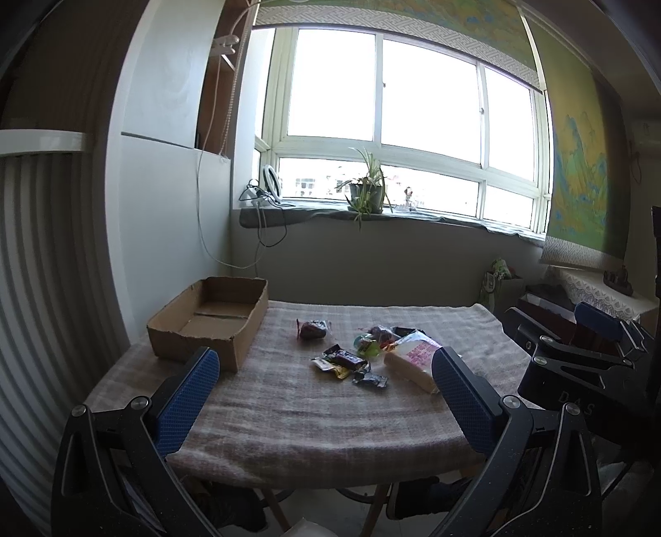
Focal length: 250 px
- How far does the camera sit from the cardboard box at [210, 326]?
- ~465 mm.
- Distance of point [338, 107] from the lens?
- ~1492 mm.
- How much distance separates the camera from point [269, 317]?
- ~529 mm.
- For this image, determine the depth of point [459, 299].
- ~1041 mm.
- The cardboard box at [210, 326] and point [459, 299]: distance?
- ~1017 mm.
